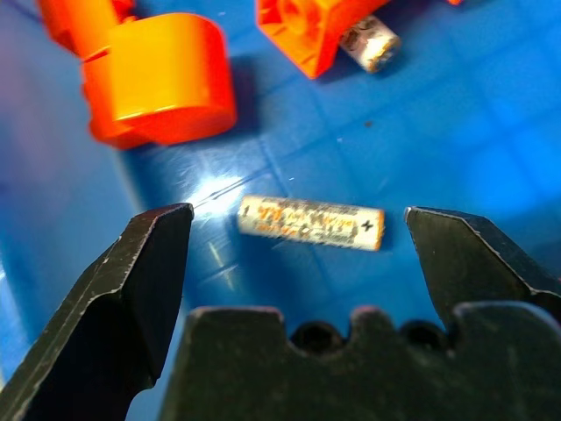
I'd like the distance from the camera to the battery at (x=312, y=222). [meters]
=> 0.103
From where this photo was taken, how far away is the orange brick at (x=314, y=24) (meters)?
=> 0.102
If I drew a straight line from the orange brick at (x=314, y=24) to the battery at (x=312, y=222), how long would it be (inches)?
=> 2.3
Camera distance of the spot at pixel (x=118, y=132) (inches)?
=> 4.3
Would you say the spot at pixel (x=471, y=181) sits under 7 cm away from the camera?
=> No
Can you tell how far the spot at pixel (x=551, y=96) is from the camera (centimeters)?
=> 10.9
